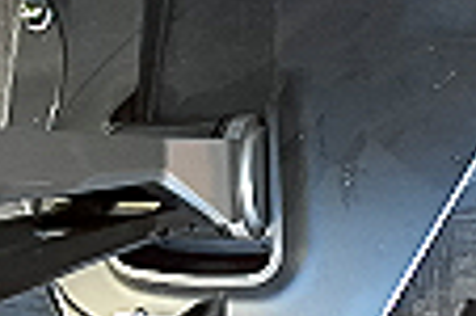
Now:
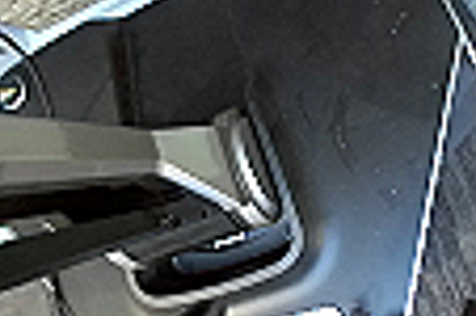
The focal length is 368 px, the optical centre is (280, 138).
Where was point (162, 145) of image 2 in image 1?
[171, 155]
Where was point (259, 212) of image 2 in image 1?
[245, 229]
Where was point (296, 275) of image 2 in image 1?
[265, 290]
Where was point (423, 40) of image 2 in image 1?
[463, 105]
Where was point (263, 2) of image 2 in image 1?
[315, 7]
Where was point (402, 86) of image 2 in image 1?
[426, 145]
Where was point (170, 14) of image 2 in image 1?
out of view
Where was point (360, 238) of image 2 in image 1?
[335, 276]
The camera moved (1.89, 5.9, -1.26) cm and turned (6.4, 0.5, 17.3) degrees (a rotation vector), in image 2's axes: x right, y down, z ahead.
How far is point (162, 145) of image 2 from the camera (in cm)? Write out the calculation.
In image 1: (171, 155)
Lens distortion: small
Without the rotation = (171, 155) rotated by (-6.4, -0.5, -17.3) degrees = (182, 229)
Shift in y = 229 − 145 = 84 px
Pixels from centre = 229 − 138 = 91 px
Depth = (focal length × move down − pixels from centre × move ahead) / shift = (368 × 5.9 − 91 × (-1.26)) / 84 = (2171.2 − (-114.66)) / 84 = 2285.86 / 84 = 27.2 cm
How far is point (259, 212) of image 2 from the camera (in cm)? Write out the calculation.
In image 1: (245, 229)
Lens distortion: small
Without the rotation = (245, 229) rotated by (-6.4, -0.5, -17.3) degrees = (277, 281)
Shift in y = 281 − 212 = 69 px
Pixels from centre = 281 − 138 = 143 px
Depth = (focal length × move down − pixels from centre × move ahead) / shift = (368 × 5.9 − 143 × (-1.26)) / 69 = (2171.2 − (-180.18)) / 69 = 2351.38 / 69 = 34.1 cm
